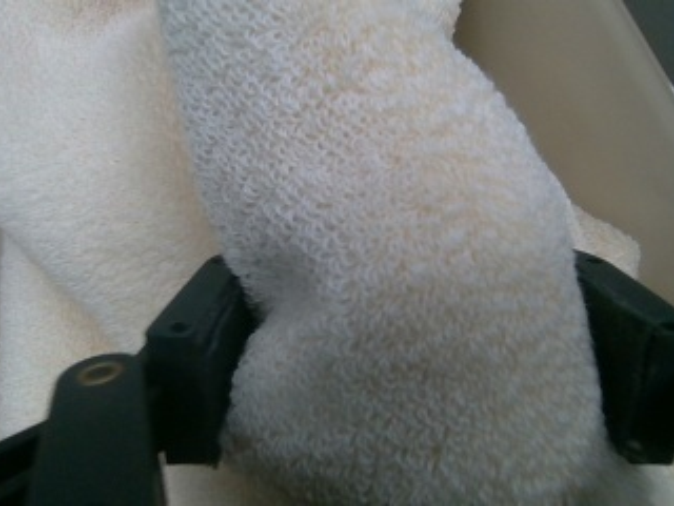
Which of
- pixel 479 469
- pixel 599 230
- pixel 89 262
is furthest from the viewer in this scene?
pixel 599 230

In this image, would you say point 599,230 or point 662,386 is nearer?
point 662,386

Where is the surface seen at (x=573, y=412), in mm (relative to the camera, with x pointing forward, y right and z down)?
(71, 38, 25)

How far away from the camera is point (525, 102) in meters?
0.14

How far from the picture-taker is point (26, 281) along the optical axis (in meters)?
0.10

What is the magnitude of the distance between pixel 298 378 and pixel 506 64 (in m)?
0.12

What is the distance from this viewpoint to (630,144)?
0.11 metres

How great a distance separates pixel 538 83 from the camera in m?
0.13

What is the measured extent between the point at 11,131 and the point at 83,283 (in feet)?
0.12

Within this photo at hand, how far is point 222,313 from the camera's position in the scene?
76mm

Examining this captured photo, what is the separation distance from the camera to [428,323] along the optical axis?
0.223 feet

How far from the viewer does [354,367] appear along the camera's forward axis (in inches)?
2.72

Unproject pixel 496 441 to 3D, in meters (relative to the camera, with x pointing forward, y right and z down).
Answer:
(0.066, 0.024, 0.028)

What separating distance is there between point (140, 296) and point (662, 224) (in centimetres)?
12.4

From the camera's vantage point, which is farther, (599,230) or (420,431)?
(599,230)

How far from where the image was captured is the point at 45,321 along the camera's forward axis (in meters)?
0.10

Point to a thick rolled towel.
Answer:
(380,211)

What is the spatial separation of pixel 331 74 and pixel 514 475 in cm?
6.7
